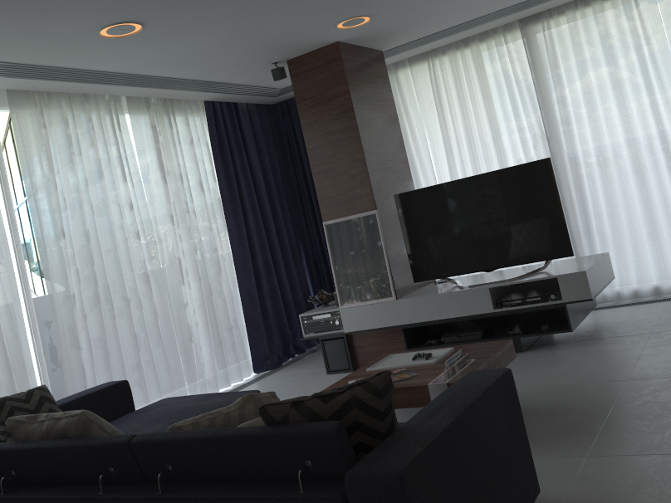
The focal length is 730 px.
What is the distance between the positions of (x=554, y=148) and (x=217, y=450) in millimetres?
4865

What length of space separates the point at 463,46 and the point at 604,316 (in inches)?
106

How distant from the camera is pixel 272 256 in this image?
7243 millimetres

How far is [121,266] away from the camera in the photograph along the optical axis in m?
5.52

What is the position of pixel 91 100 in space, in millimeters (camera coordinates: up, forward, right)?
(1178, 5598, -1898)

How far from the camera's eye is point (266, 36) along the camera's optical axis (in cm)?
502

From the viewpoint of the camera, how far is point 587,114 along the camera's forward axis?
6.20 metres

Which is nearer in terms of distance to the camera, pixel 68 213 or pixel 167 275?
pixel 68 213

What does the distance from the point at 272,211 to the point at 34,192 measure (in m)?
2.79

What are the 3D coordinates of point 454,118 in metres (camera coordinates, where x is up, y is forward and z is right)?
(1.24, 6.79, 1.11)

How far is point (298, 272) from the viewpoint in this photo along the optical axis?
759cm

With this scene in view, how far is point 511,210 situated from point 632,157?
149 centimetres

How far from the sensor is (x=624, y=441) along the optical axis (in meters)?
3.17

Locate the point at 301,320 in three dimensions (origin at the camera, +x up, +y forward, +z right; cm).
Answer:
(-57, 613, -29)

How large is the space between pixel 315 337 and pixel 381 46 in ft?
8.18

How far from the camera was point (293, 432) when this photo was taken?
84.8 inches

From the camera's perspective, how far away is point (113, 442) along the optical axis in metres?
2.54

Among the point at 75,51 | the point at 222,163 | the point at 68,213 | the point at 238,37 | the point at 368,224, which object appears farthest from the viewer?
the point at 222,163

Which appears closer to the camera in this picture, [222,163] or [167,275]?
[167,275]

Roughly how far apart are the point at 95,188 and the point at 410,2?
2702mm

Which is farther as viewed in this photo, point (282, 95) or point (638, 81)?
point (282, 95)

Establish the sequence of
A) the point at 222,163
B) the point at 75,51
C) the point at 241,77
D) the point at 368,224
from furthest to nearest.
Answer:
the point at 222,163 > the point at 241,77 > the point at 368,224 > the point at 75,51

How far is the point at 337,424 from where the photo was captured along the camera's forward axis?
2.10 meters
